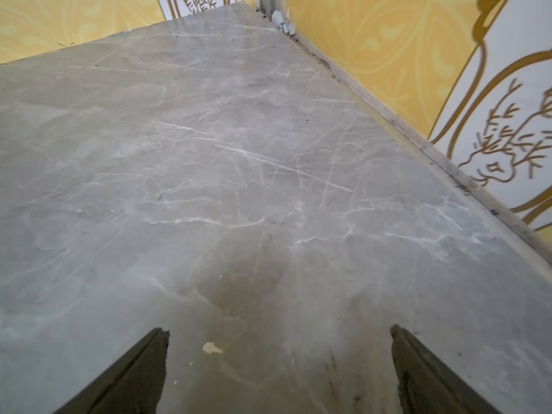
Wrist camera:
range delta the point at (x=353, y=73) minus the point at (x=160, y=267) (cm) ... 12
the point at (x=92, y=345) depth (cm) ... 13
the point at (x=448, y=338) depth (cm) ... 12
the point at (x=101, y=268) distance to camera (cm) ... 15
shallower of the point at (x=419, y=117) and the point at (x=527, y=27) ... point at (x=527, y=27)
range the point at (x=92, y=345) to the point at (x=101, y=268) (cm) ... 4
